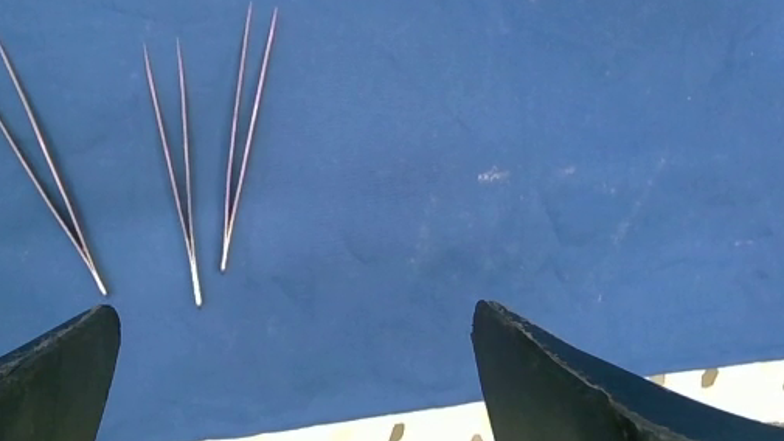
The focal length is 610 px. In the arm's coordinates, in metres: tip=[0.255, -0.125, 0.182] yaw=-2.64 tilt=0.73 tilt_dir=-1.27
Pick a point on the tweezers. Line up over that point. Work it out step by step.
Tweezers: pixel (69, 222)
Going straight down, the gripper lands at: (250, 218)
Gap right in the image ≈ -0.087 m
Gap up in the image ≈ -0.001 m
Image right, in the arm's axes = (cos(yaw), sin(yaw)) = (cos(-2.64), sin(-2.64)) = (-0.877, -0.481)
Image up, in the arm's axes = (-sin(yaw), cos(yaw)) = (0.481, -0.877)
Move = gap right × image right + gap up × image up = -0.087 × (-0.877, -0.481) + (-0.001) × (0.481, -0.877) = (0.076, 0.043) m
Goal = tip + move = (0.255, -0.125) + (0.076, 0.043) = (0.331, -0.082) m
Distance to move = √(0.076² + 0.043²) = 0.087 m
Lined up already (within 0.02 m)? 0.087 ≥ 0.02, so no
